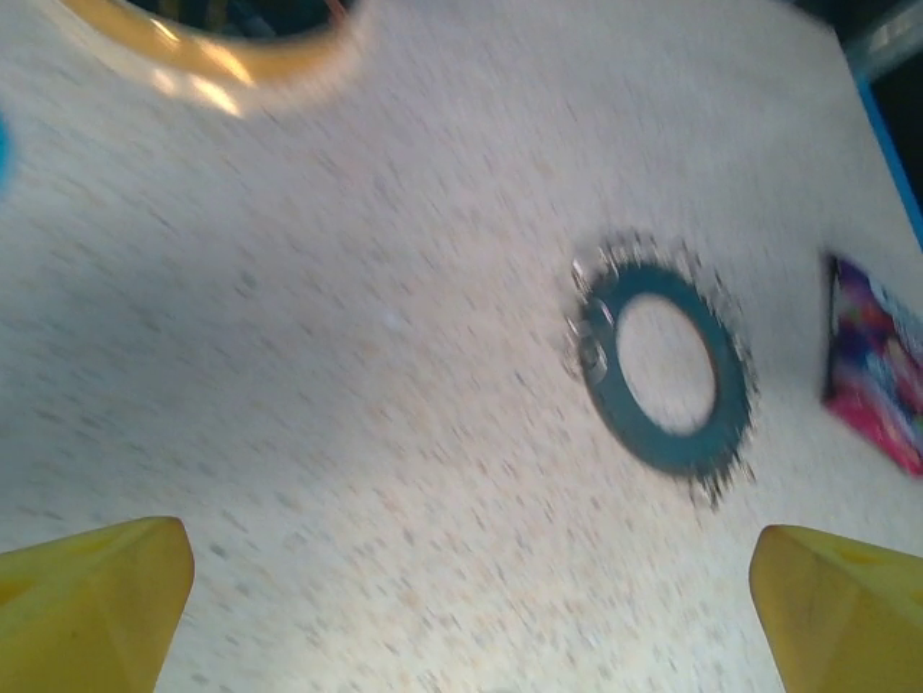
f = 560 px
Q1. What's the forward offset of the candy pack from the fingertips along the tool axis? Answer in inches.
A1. 11.4

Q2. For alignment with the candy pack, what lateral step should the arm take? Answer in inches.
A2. right: 11.7

